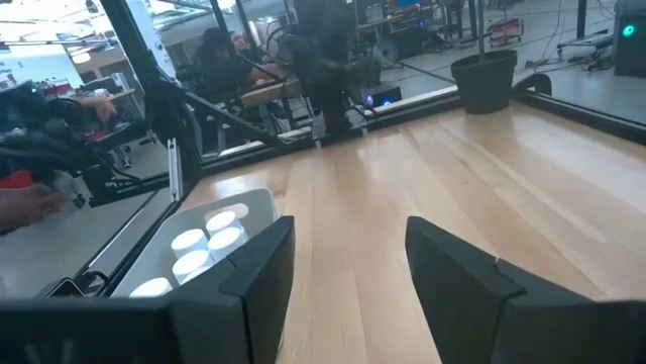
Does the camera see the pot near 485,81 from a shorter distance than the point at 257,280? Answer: No.
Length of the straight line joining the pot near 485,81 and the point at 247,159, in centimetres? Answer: Estimated: 53.6 cm.
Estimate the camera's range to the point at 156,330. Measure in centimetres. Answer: That's 3.7 cm.
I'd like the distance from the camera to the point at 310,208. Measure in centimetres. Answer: I'd estimate 50.4 cm.
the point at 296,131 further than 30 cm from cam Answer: Yes.
